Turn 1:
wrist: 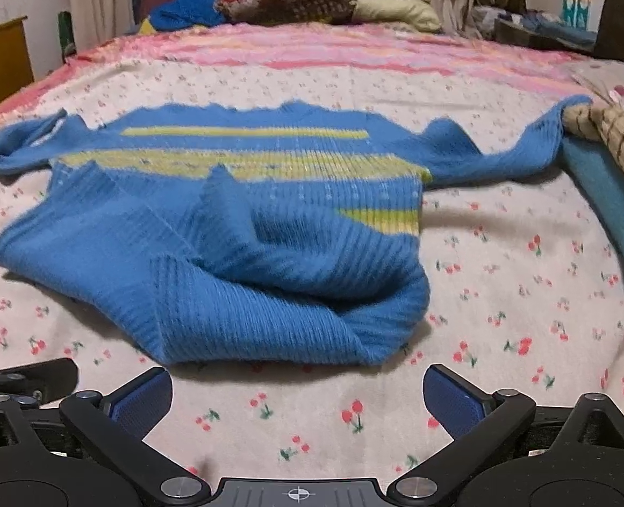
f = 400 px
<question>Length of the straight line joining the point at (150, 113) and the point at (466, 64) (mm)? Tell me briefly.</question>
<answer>673 mm or so.</answer>
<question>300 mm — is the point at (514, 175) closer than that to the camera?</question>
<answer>Nope</answer>
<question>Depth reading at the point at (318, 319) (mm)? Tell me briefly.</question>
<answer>Roughly 201 mm from the viewpoint.</answer>
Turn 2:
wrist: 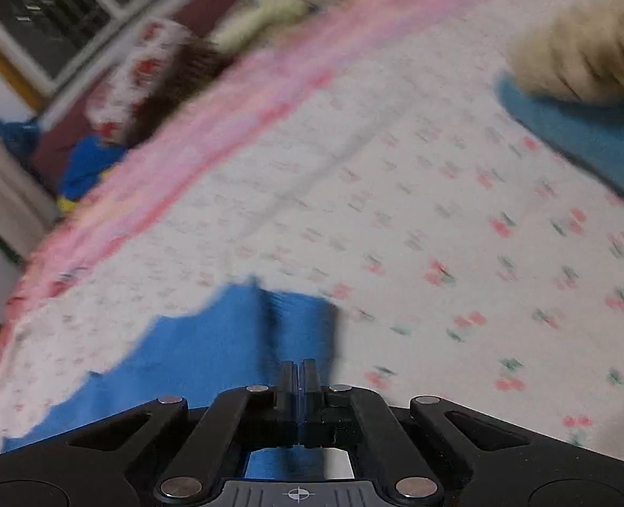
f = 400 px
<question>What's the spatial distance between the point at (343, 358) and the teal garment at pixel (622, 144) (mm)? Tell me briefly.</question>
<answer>Somewhere around 174 mm.</answer>
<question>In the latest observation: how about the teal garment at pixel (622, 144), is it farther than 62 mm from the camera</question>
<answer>Yep</answer>
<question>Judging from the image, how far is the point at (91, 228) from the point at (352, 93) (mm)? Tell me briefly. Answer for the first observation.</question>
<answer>449 mm</answer>
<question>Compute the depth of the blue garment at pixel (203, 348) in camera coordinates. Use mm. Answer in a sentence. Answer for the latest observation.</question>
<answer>That's 264 mm.</answer>
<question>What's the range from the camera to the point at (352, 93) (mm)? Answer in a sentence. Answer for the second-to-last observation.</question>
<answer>The depth is 579 mm.</answer>
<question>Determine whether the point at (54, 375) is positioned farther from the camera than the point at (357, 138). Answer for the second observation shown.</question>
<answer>Yep</answer>
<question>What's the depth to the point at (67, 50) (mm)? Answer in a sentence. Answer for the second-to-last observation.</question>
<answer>The point at (67, 50) sits about 1938 mm away.</answer>
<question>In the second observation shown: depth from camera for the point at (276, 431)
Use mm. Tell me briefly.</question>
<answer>86 mm.</answer>
